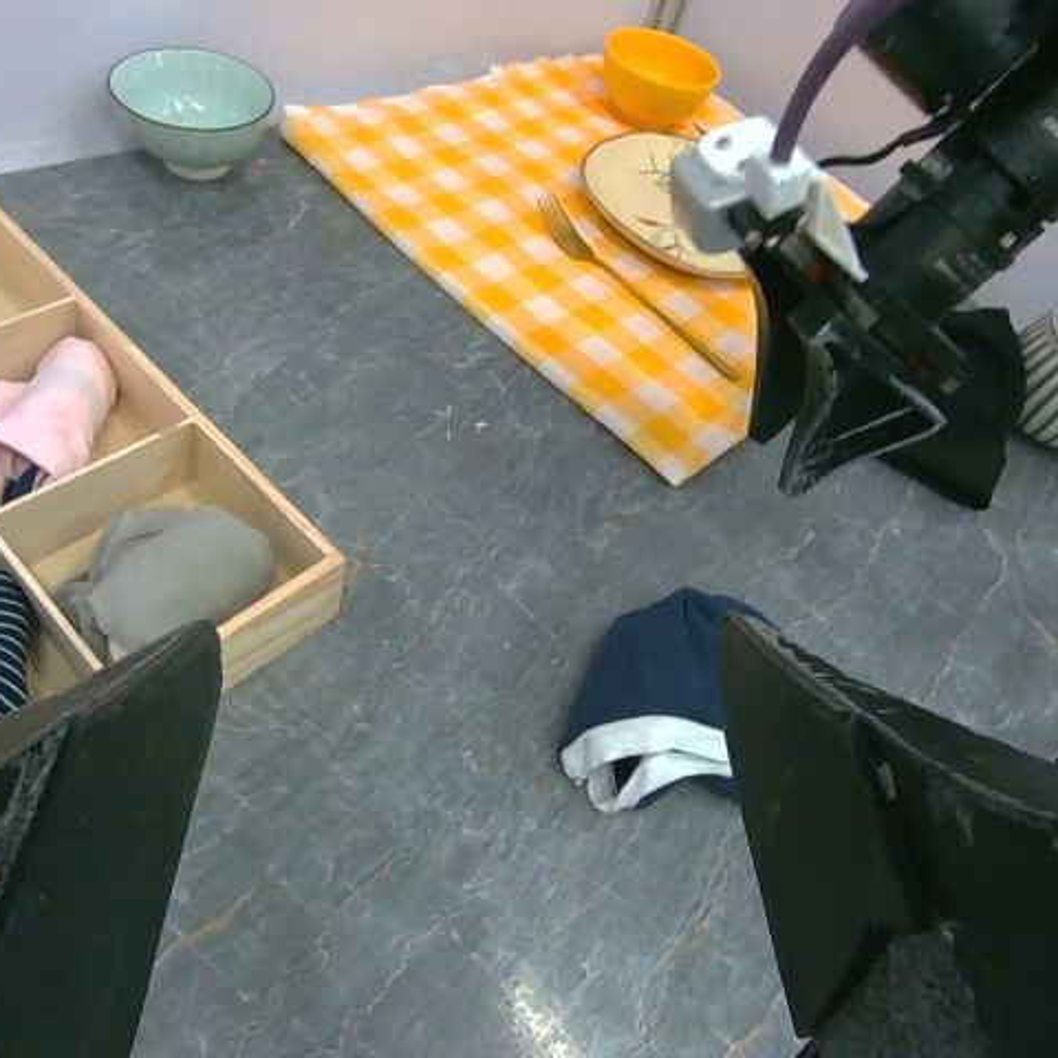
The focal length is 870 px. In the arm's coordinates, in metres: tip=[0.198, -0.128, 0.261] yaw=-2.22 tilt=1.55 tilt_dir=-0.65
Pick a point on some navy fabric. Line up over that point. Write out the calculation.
Navy fabric: pixel (655, 660)
Where the gripper would land: (361, 968)
Gap right in the image ≈ 0.130 m
Gap up in the image ≈ 0.138 m
Image right, in the arm's axes = (cos(yaw), sin(yaw)) = (cos(-2.22), sin(-2.22)) = (-0.605, -0.797)
Image up, in the arm's axes = (-sin(yaw), cos(yaw)) = (0.797, -0.605)
Move = gap right × image right + gap up × image up = 0.130 × (-0.605, -0.797) + 0.138 × (0.797, -0.605) = (0.031, -0.187) m
Target = tip + move = (0.198, -0.128) + (0.031, -0.187) = (0.229, -0.315) m
Length of the move = √(0.031² + (-0.187)²) = 0.190 m
Lined up to begin with (within 0.02 m)? 0.190 ≥ 0.02, so no
